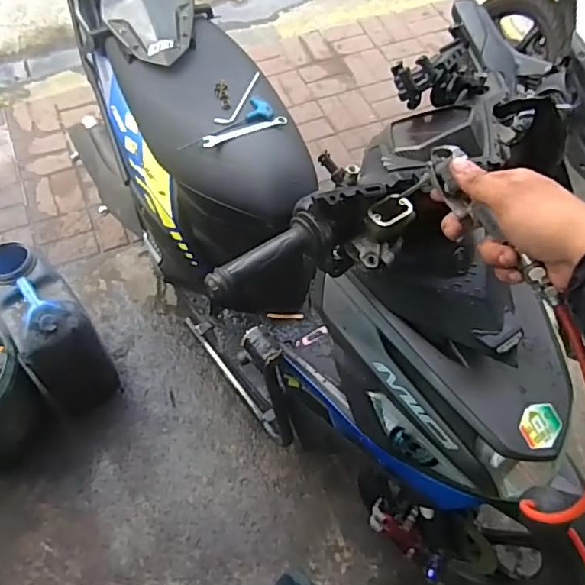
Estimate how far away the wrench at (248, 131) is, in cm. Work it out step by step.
Opposite edges: (202, 144), (287, 120)
Actual span across the line of sight ≈ 17.8 cm
Span in pixels = √((287 - 202)² + (144 - 120)²) = 88 px
Focal length ≈ 530 px
Depth = focal length · actual span / span in pixels = 530 · 17.8 / 88 = 107.2 cm
